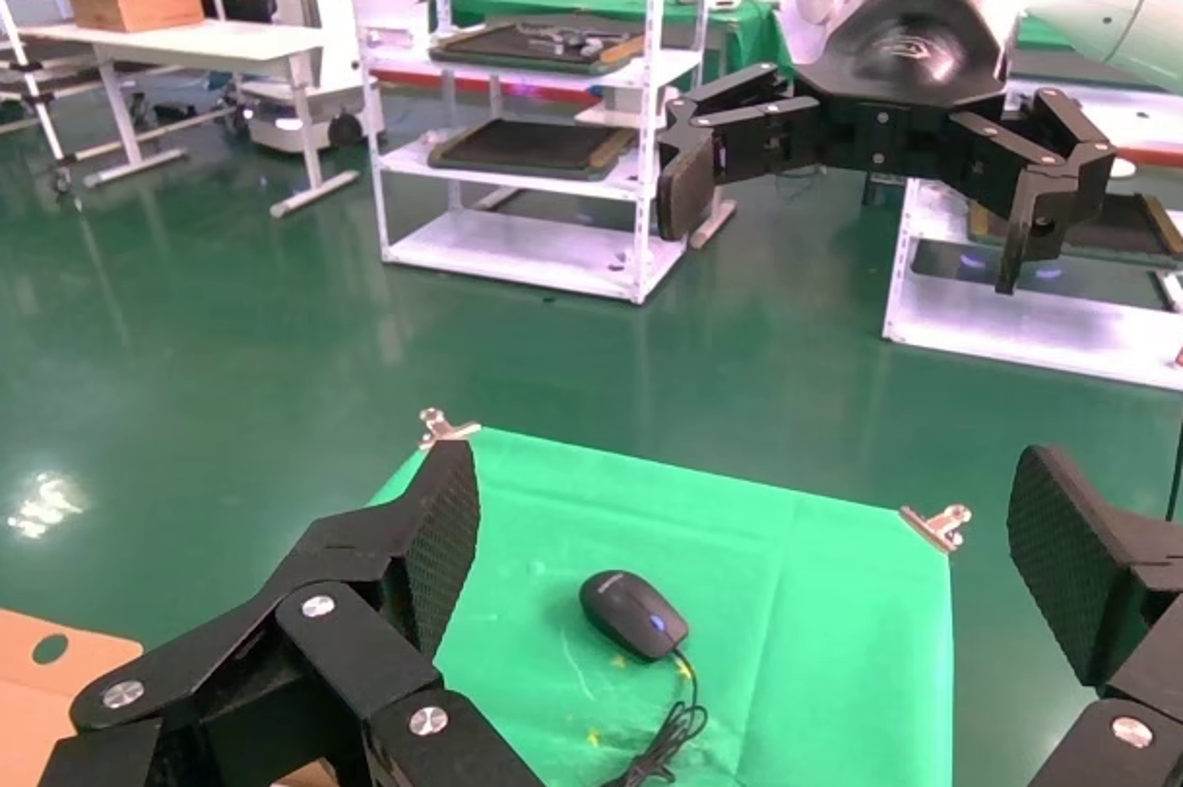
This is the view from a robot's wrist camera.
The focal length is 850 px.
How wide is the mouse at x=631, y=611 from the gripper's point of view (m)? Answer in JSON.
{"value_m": 0.054}
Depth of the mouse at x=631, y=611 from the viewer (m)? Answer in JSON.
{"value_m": 0.702}
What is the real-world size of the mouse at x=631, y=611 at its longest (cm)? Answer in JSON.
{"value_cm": 9.2}
